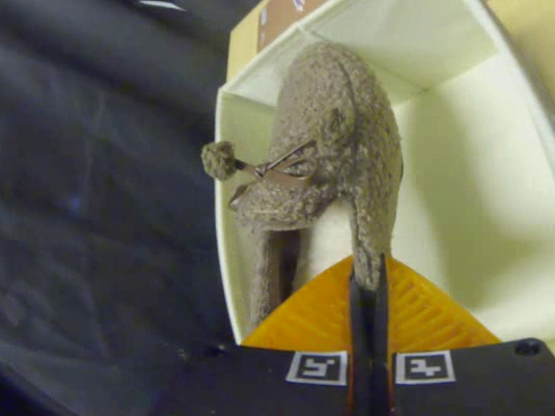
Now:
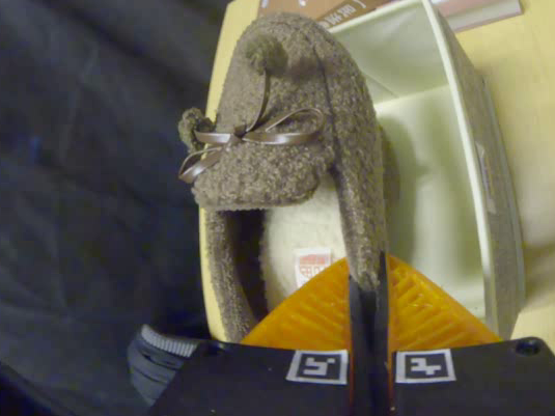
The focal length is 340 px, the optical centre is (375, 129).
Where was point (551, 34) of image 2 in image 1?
out of view
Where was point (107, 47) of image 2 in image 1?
[112, 91]
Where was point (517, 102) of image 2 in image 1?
out of view
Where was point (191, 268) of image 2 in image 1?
hidden
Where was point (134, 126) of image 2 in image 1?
[154, 168]
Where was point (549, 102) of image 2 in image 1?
out of view
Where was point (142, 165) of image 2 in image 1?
[169, 208]
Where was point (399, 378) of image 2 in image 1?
on the gripper
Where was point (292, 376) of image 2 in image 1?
on the gripper
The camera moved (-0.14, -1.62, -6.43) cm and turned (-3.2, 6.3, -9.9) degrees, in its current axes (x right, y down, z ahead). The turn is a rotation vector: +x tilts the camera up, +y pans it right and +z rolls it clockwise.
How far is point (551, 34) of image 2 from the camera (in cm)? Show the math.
Same point in image 1: out of view, so can't triangulate
Depth by eye ≈ 33.2 cm
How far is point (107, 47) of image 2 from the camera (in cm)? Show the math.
Same point in image 1: (112, 91)
Lens distortion: too large to triangulate
Depth by eye ≈ 56.2 cm
